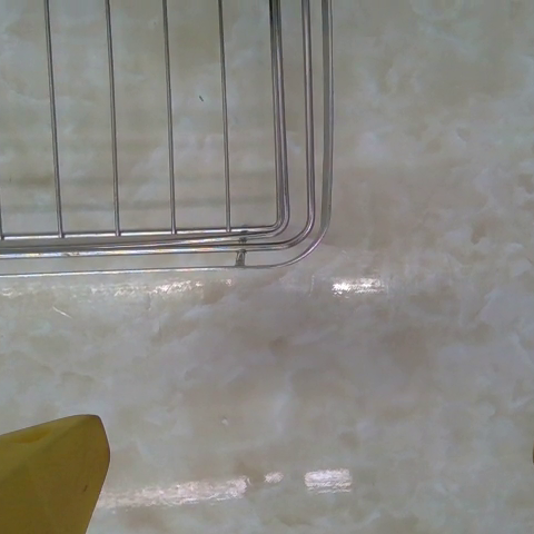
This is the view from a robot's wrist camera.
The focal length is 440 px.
### In this picture, the dish rack near x=147, y=134 is left of the gripper or right?
It's left for the dish rack near x=147, y=134.

### How much up-down offset separates the dish rack near x=147, y=134 from the TCP's approach line in the tool frame?
Go 34 millimeters up.

### how far till the fingertips are even with the dish rack near x=147, y=134
200 millimeters in the pointing direction.

